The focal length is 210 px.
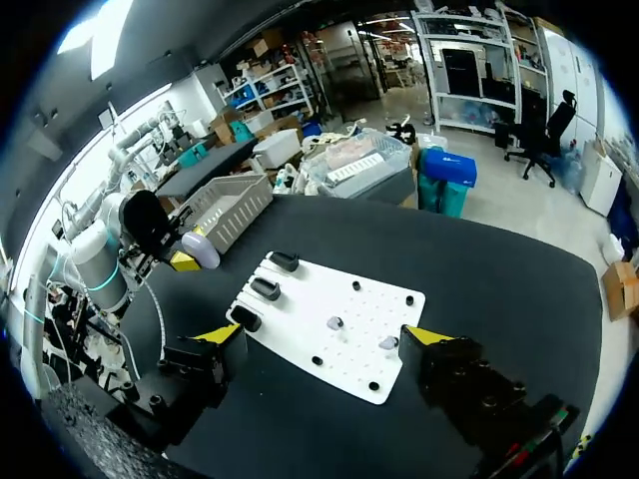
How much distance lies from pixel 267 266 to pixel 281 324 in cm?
12.8

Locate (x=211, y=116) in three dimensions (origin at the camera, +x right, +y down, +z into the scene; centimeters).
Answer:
(-262.7, -314.6, 366.7)

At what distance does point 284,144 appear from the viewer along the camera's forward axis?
1.639m

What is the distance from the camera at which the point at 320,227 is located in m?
0.430

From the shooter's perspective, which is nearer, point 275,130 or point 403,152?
point 403,152

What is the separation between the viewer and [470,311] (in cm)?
22.8

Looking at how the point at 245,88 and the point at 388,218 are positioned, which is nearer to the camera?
the point at 388,218

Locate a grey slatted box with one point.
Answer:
(232,205)

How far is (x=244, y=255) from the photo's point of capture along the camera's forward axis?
1.472ft

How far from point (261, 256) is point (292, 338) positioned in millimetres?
204

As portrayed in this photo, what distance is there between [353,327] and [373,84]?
5662mm

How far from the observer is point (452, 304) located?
0.245 m

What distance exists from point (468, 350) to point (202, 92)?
5.534 m

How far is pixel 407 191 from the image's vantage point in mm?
769

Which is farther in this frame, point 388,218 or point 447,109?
point 447,109

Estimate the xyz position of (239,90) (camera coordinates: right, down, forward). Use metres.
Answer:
(-1.833, -3.485, 3.315)

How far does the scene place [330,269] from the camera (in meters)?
0.339

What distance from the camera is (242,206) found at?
48.9 centimetres
